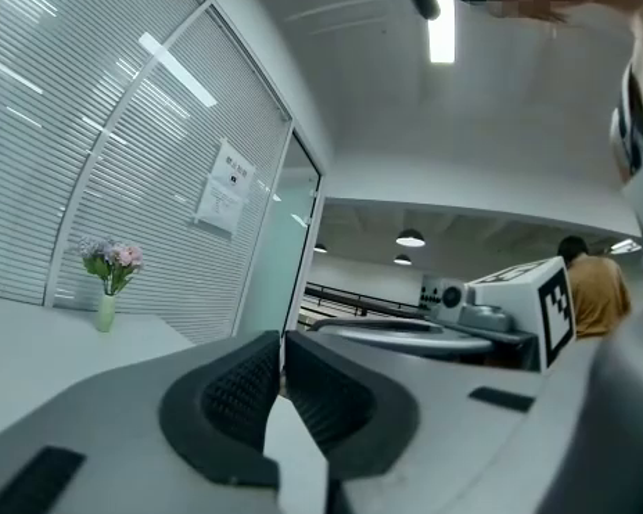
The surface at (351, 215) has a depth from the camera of 500 centimetres.
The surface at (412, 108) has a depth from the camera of 240 centimetres.
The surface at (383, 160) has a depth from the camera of 237 centimetres.
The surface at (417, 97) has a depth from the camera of 219 centimetres.
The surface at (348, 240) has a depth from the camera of 540 centimetres.
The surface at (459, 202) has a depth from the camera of 203 centimetres.
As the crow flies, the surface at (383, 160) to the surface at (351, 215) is 264 centimetres.
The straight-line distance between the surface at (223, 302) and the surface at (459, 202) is 237 centimetres.
